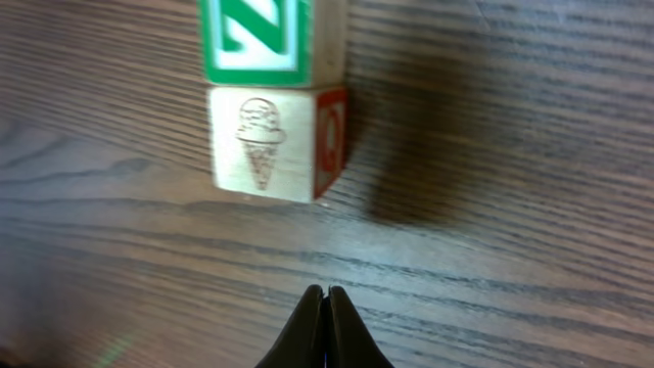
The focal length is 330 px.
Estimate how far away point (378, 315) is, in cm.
12.8
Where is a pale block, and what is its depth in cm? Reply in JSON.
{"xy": [278, 127], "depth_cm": 8.4}
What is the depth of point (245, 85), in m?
0.084
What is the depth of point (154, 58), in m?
0.125
